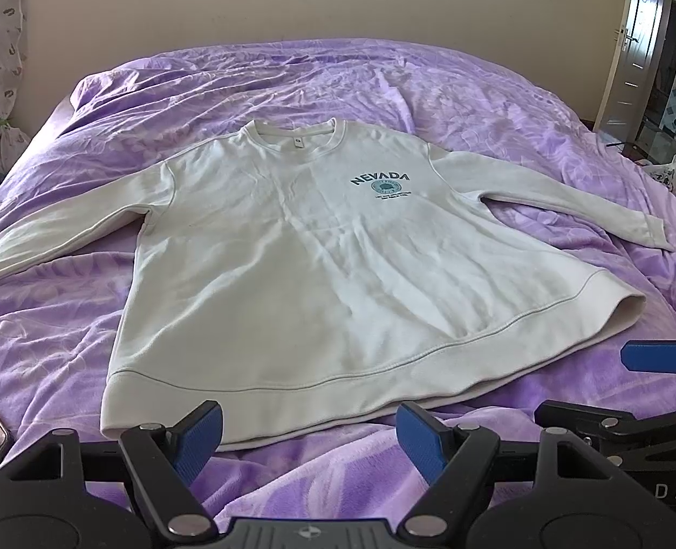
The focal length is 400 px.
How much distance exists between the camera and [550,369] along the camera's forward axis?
283 millimetres

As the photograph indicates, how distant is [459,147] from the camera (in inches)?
29.60

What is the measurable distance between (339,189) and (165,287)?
0.33 meters

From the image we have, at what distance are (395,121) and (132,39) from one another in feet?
5.42

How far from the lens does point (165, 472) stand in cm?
7.0

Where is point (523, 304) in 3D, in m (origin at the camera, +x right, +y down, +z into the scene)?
(0.166, 0.024, 0.333)

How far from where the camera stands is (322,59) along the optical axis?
1155 millimetres

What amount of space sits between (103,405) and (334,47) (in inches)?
53.64

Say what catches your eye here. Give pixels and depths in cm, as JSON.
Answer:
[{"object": "cream sweatshirt", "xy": [307, 276], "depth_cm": 43.4}, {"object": "purple bedspread", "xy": [37, 320], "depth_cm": 31.2}]

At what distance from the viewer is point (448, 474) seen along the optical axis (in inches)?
2.91

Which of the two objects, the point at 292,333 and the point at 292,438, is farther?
the point at 292,333

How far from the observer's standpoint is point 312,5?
5.806 ft

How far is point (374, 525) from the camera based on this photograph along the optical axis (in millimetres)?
58

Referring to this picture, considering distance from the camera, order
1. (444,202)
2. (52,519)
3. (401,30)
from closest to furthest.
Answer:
1. (52,519)
2. (444,202)
3. (401,30)

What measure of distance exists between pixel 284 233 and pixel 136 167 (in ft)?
1.08

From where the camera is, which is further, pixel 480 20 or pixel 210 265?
pixel 480 20

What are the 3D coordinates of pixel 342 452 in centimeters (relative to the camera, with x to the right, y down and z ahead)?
(0.3, 8.5, 18.0)

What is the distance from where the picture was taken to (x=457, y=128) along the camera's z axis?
31.70 inches
